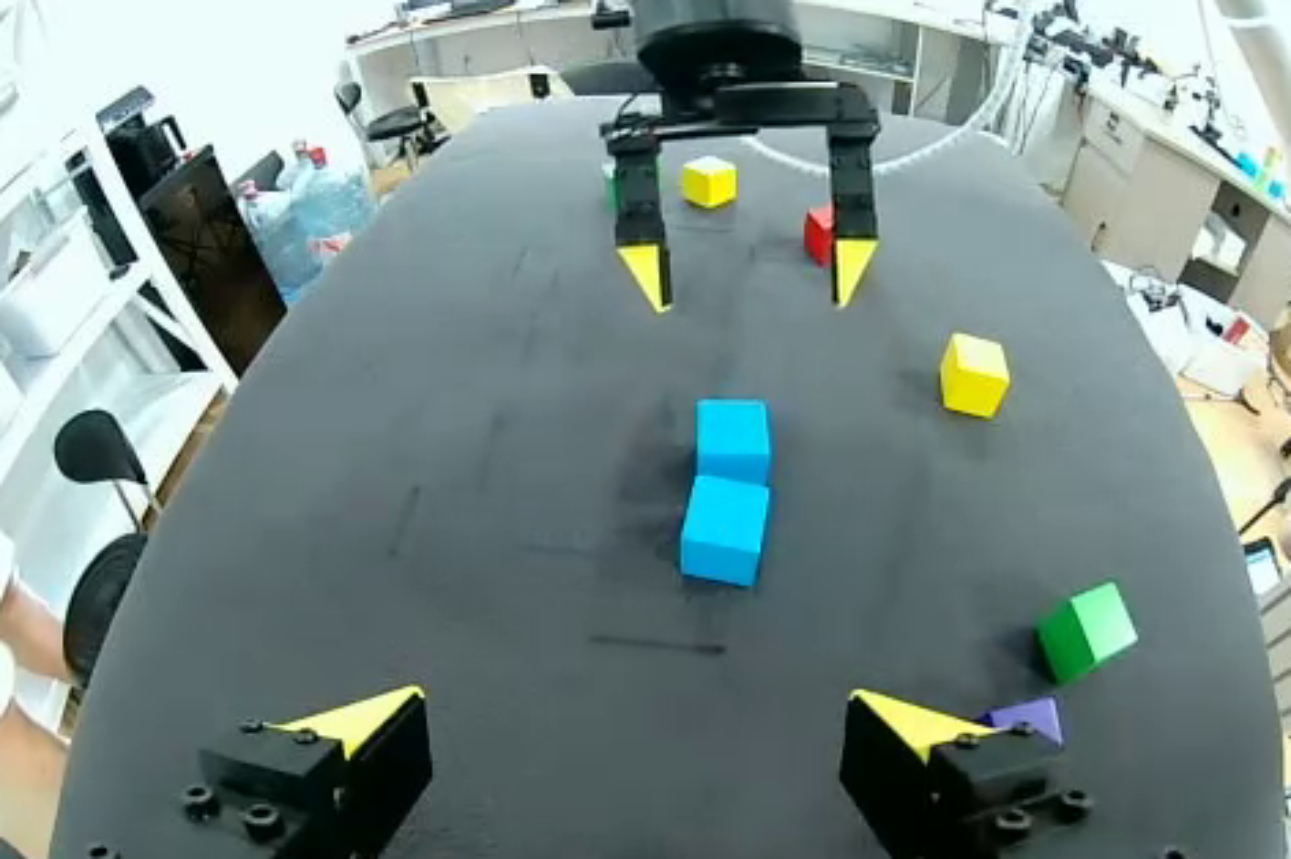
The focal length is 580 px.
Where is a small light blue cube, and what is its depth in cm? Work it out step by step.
Location: (726, 515)
Edges: (714, 578), (733, 481)
Apparent size = √((733 - 714)² + (578 - 481)²) = 99 px
Physical size ≈ 3.8 cm
Depth = focal length × physical size / apparent size = 580 × 3.8 / 99 = 22.3 cm
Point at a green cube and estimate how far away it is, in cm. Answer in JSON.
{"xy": [1089, 627], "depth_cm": 17.2}
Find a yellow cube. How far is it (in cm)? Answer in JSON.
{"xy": [975, 365], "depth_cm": 25.4}
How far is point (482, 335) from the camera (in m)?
0.334
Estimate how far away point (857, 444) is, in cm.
26.8
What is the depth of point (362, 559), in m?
0.248
